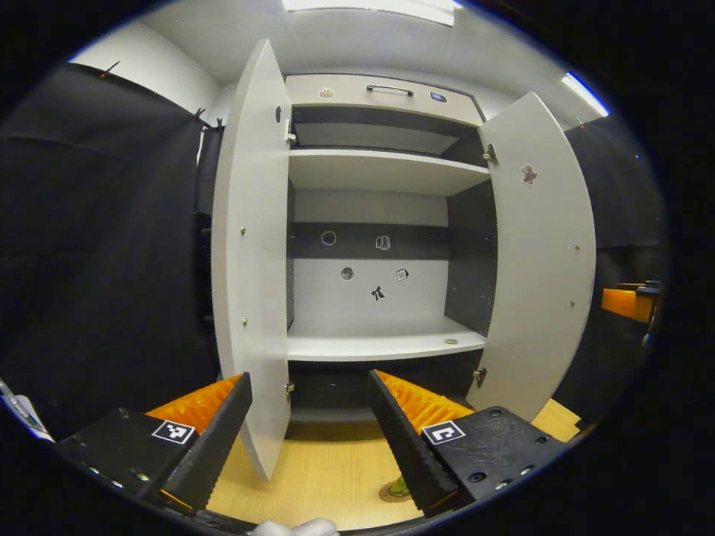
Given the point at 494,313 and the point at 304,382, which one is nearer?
the point at 494,313

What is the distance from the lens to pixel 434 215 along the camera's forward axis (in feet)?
2.401

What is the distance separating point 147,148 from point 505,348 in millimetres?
1293

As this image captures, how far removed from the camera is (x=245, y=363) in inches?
7.72

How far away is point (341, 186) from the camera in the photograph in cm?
64.0

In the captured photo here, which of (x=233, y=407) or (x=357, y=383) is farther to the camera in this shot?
(x=357, y=383)

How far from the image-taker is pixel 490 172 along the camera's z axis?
46.3cm

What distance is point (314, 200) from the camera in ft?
2.187

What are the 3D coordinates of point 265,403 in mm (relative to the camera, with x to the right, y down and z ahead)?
(-112, 206, 251)

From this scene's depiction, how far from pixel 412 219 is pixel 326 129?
39.2 cm

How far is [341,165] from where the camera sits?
480 mm

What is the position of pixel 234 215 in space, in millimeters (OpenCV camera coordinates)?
(-103, -52, 178)

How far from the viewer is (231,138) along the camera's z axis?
0.528ft

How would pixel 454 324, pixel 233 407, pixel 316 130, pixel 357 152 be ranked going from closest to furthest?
pixel 233 407 < pixel 357 152 < pixel 316 130 < pixel 454 324

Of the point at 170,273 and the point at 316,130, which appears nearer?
the point at 316,130

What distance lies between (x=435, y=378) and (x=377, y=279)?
1.327 ft

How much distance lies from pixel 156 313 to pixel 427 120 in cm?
112.1

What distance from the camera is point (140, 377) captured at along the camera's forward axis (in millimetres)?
506

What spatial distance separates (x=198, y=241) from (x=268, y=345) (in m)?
0.864

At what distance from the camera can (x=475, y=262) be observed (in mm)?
591

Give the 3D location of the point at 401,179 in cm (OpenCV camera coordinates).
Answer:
(12.2, -25.9, 58.0)

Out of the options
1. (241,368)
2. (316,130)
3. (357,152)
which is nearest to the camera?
(241,368)

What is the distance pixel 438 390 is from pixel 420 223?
0.575 m
